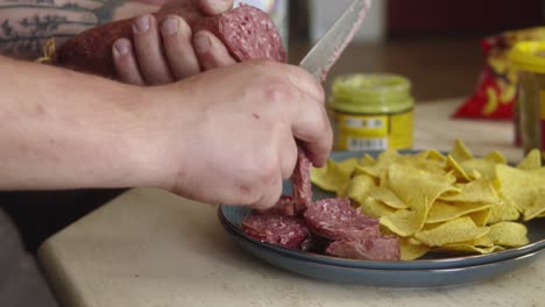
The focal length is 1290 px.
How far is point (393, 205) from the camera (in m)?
0.939
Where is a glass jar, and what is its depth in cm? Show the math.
Pixel: (372, 112)
Edges: (328, 108), (412, 115)
Size in pixels = √((412 − 328)² + (115 − 108)²) = 84 px
True size ≈ 7.7 cm
Distance = focal length × true size ÷ size in pixels = 1290 × 7.7 ÷ 84 = 118.2 cm
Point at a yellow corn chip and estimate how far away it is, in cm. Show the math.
Pixel: (413, 197)
Edges: (394, 231), (427, 172)
Size in pixels = √((427 − 394)² + (231 − 172)²) = 68 px
True size ≈ 5.0 cm
Distance = focal length × true size ÷ size in pixels = 1290 × 5.0 ÷ 68 = 94.9 cm
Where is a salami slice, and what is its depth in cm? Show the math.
Pixel: (339, 221)
Edges: (305, 212), (379, 230)
Size in pixels = √((379 − 305)² + (230 − 212)²) = 76 px
True size ≈ 5.2 cm
Distance = focal length × true size ÷ size in pixels = 1290 × 5.2 ÷ 76 = 88.3 cm
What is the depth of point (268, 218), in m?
0.906
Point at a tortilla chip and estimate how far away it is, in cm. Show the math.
Pixel: (452, 233)
Edges: (416, 238), (488, 228)
Size in pixels = √((488 − 416)² + (238 − 228)²) = 73 px
True size ≈ 5.0 cm
Distance = focal length × true size ÷ size in pixels = 1290 × 5.0 ÷ 73 = 88.4 cm
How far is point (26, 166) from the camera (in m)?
0.792
